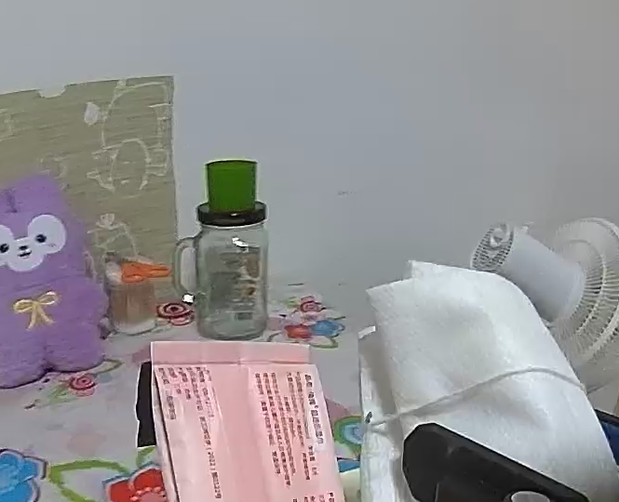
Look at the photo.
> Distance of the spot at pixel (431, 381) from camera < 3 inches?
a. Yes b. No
b
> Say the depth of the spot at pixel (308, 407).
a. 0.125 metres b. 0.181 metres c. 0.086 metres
a
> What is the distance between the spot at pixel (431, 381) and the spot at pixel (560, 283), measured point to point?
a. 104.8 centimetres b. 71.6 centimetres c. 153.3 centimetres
b
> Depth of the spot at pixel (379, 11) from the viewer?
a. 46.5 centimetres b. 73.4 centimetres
b
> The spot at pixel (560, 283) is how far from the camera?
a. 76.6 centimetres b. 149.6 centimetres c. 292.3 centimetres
a
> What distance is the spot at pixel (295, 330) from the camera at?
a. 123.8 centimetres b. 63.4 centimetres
b
